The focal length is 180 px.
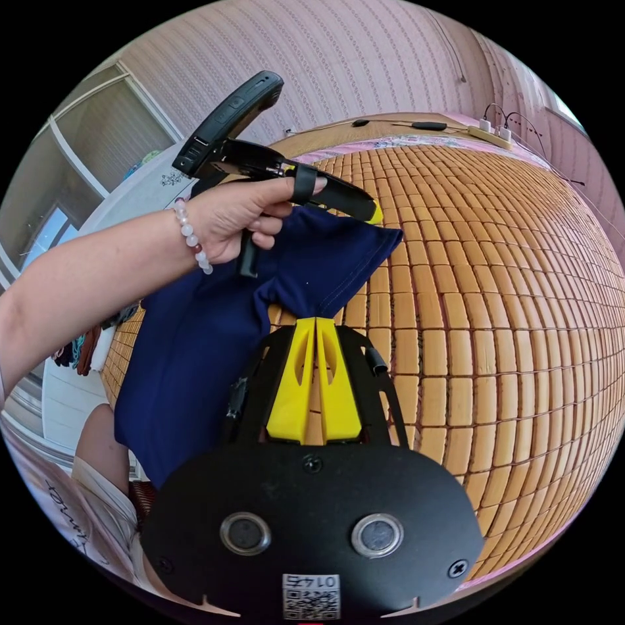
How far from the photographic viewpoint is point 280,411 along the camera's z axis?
6.4 centimetres

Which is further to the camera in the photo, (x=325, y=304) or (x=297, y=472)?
(x=325, y=304)

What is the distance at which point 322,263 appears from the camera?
8.99 inches

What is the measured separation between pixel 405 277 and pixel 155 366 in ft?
1.525

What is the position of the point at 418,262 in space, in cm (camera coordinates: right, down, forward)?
(12.5, -6.0, 19.3)

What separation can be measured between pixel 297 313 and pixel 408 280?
5.13 inches

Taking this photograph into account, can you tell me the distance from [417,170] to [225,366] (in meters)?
0.513

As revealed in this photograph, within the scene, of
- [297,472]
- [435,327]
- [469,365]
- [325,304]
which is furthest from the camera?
[325,304]

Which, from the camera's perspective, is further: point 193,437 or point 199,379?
point 199,379

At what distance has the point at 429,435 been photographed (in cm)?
11.1

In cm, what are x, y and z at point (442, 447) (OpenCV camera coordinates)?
(10.6, 10.8, 10.2)

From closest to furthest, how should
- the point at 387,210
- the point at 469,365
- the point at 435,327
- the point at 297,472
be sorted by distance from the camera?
the point at 297,472
the point at 469,365
the point at 435,327
the point at 387,210

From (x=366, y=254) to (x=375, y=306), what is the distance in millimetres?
71

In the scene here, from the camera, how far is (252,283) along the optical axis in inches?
10.50

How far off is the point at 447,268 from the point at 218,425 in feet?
1.073

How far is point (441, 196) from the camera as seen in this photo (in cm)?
23.2

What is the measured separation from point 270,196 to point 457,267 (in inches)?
8.25

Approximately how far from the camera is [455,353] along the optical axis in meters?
0.133

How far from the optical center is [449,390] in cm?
12.2

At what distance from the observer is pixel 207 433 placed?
0.591 feet

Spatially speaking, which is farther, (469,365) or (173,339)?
(173,339)

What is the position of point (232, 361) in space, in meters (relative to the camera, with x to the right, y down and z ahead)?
(-0.103, 0.062, 0.218)

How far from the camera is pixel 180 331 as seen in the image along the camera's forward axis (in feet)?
0.994
